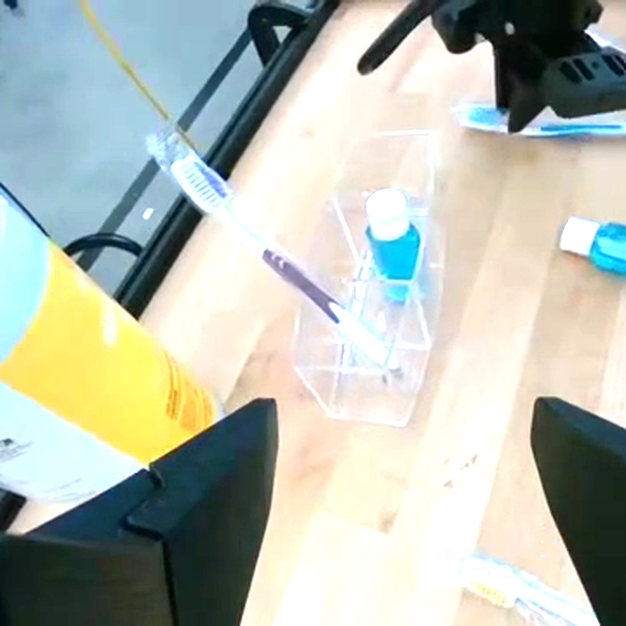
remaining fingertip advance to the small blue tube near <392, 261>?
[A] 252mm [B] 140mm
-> [A] 252mm
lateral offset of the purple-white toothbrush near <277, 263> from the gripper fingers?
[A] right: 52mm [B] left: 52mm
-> [B] left: 52mm
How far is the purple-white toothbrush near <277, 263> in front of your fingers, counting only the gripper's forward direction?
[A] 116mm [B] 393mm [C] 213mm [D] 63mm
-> [C] 213mm
